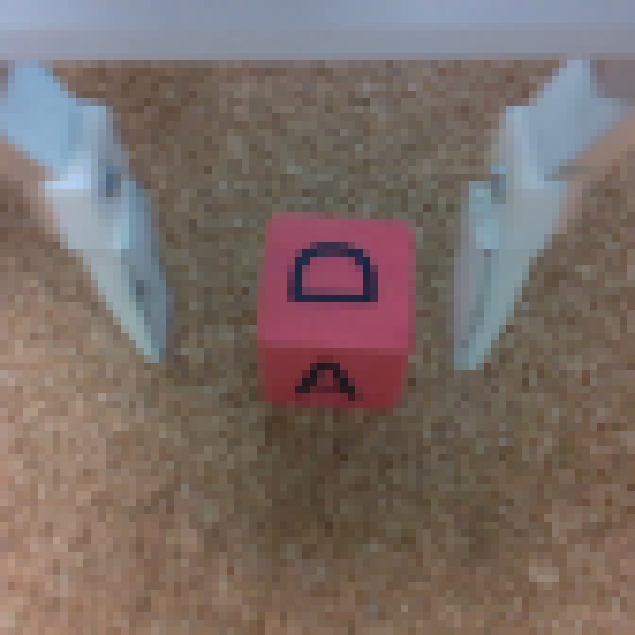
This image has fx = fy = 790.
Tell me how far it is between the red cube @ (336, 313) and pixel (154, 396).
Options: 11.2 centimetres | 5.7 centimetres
5.7 centimetres
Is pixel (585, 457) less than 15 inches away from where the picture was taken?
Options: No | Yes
Yes
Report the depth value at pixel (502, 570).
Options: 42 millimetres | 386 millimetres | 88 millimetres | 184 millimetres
184 millimetres
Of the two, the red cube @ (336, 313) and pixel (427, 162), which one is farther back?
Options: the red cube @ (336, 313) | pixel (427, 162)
pixel (427, 162)
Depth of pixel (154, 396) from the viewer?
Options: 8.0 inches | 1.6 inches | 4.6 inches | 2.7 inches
8.0 inches
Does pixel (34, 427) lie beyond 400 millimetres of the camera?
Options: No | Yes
No
